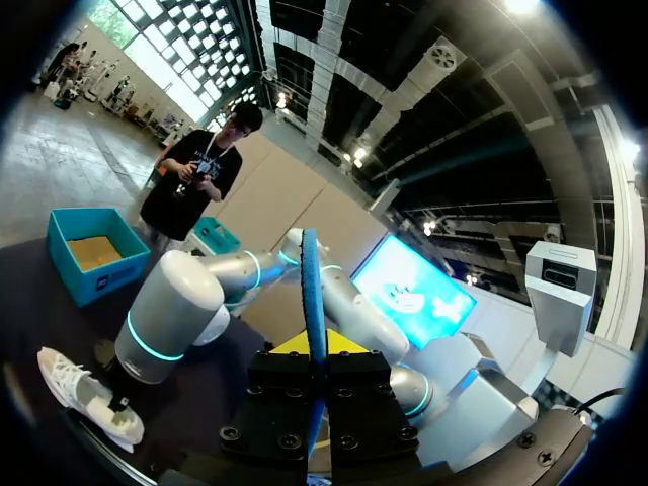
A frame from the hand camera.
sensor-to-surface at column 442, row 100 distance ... 295 cm.
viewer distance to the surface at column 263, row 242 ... 218 cm.
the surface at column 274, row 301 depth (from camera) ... 217 cm.
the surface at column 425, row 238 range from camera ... 708 cm.
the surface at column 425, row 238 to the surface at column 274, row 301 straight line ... 654 cm.
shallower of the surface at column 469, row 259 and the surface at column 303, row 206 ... The surface at column 303, row 206.
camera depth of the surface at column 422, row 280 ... 169 cm.
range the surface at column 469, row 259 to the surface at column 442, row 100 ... 506 cm.
